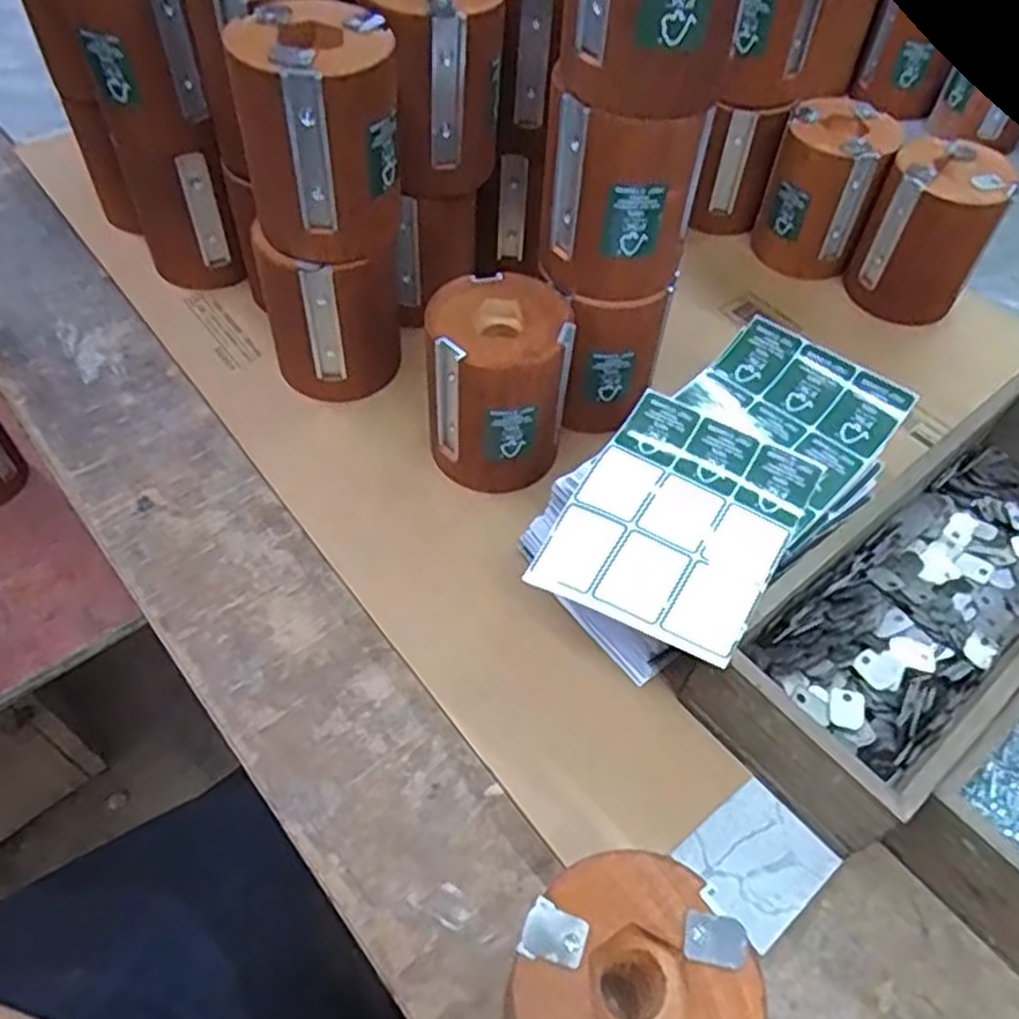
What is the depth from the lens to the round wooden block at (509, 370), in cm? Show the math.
Opposite edges: (500, 274), (500, 494)
Actual size across the line of sight ≈ 12.6 cm
Size in the image = 494 - 274 = 220 px
Focal length ≈ 800 px
Distance from the camera = focal length · actual size / size in the image = 800 · 12.6 / 220 = 45.8 cm
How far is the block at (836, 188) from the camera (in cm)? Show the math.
Opposite edges: (860, 100), (779, 273)
Actual size across the line of sight ≈ 14.1 cm
Size in the image = √((860 - 779)² + (273 - 100)²) = 191 px
Distance from the camera = focal length · actual size / size in the image = 800 · 14.1 / 191 = 59.1 cm
